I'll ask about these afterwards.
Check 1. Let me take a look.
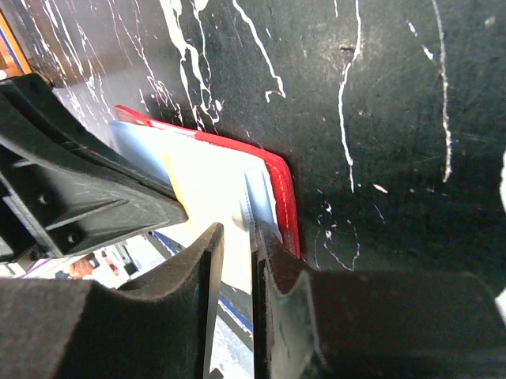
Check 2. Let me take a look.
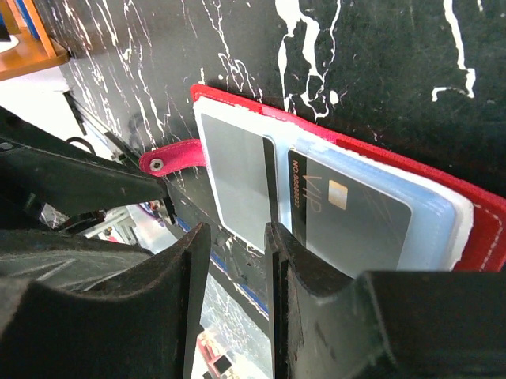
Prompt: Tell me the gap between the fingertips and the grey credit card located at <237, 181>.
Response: 3.5 cm, roughly.

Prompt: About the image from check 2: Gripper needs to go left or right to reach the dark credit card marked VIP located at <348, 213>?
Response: Hmm, right.

